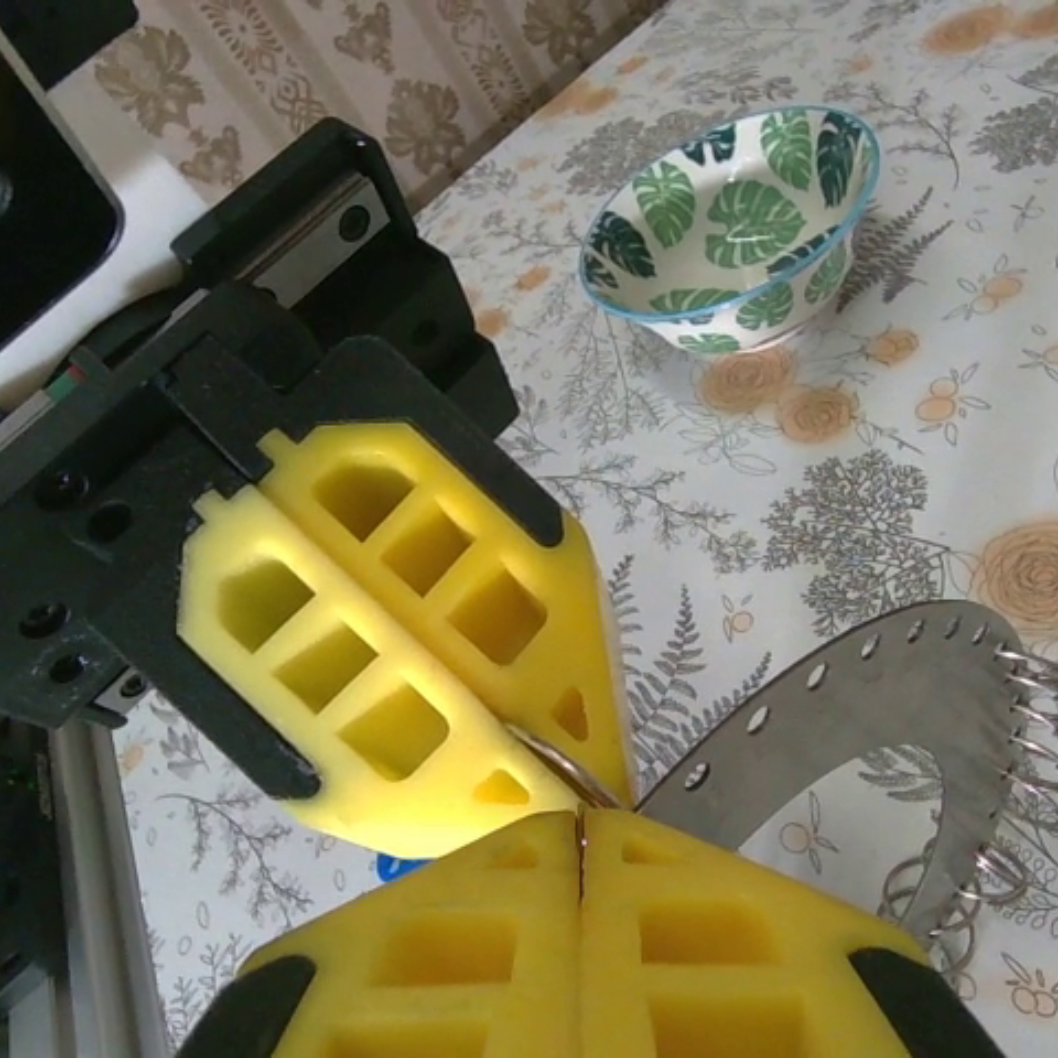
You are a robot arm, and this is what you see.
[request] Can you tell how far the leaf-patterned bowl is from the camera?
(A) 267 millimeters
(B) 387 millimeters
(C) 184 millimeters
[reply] B
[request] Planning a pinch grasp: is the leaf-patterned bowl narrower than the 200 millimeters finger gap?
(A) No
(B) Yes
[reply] B
